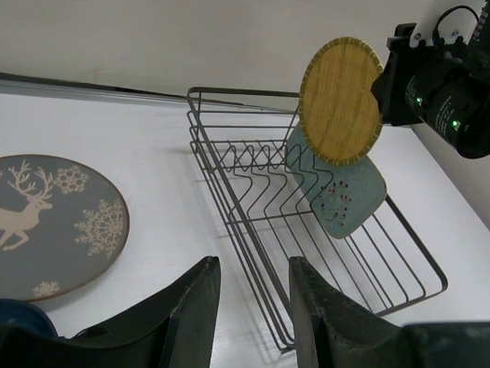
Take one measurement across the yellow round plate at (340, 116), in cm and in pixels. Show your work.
Physical size ≈ 17.3 cm
Edges: (339, 165), (341, 37)
Apparent size = √((341 - 339)² + (165 - 37)²) = 128 px
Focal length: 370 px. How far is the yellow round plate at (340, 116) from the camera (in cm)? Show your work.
Distance from the camera = focal length · physical size / apparent size = 370 · 17.3 / 128 = 50.0 cm
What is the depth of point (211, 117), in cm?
68.6
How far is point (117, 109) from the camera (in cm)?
61.1
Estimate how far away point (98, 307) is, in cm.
40.9
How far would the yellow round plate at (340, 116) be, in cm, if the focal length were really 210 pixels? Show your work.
Distance from the camera = focal length · physical size / apparent size = 210 · 17.3 / 128 = 28.4 cm
